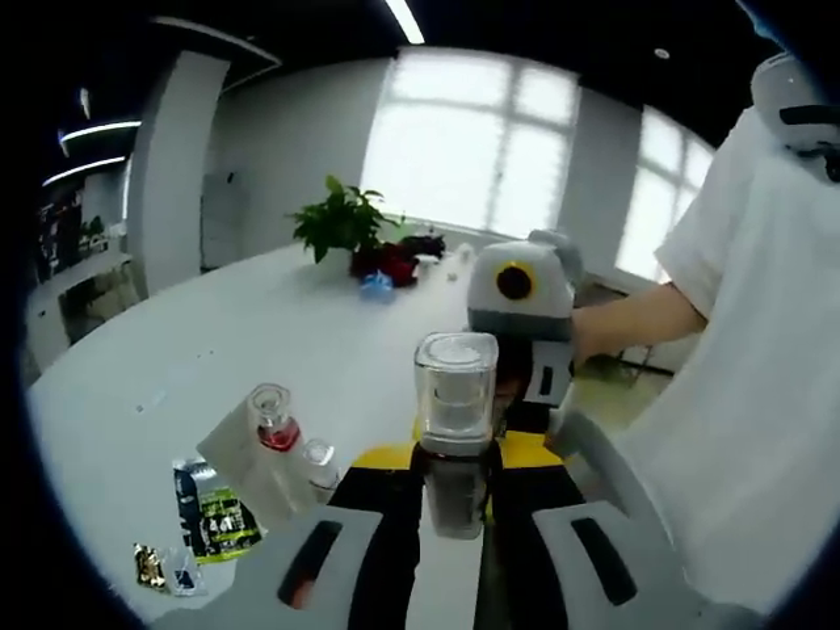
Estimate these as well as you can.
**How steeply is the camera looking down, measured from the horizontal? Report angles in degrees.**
23°

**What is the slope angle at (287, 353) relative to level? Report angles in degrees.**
0°

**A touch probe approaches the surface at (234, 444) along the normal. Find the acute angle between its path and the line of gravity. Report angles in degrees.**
83°

